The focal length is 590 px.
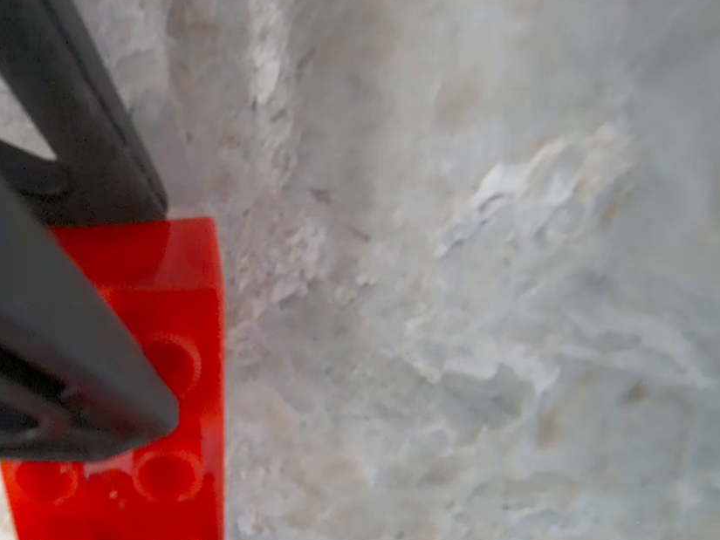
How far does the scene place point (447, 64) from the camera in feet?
0.344

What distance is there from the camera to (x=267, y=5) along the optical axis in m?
0.093

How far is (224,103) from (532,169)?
0.177ft

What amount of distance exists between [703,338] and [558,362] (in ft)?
0.087

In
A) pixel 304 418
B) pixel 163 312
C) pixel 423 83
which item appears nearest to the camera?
pixel 163 312

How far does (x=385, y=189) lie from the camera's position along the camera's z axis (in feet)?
0.363

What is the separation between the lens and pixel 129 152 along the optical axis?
0.221 ft

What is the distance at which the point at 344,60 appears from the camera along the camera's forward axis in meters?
0.100

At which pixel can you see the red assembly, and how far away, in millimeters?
[127,496], 72 millimeters

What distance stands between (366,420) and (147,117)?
74 mm

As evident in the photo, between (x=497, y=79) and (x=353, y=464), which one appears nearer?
(x=497, y=79)

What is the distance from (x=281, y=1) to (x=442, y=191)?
0.136 feet

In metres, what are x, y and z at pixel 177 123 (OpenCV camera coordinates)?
(-0.030, -0.023, 0.096)

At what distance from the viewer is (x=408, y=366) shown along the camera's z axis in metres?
0.127

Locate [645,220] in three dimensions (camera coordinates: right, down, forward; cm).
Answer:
(4.7, -0.8, 12.6)

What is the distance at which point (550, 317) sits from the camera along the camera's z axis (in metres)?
0.130

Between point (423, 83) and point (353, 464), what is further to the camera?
point (353, 464)

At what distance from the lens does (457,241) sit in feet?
0.389
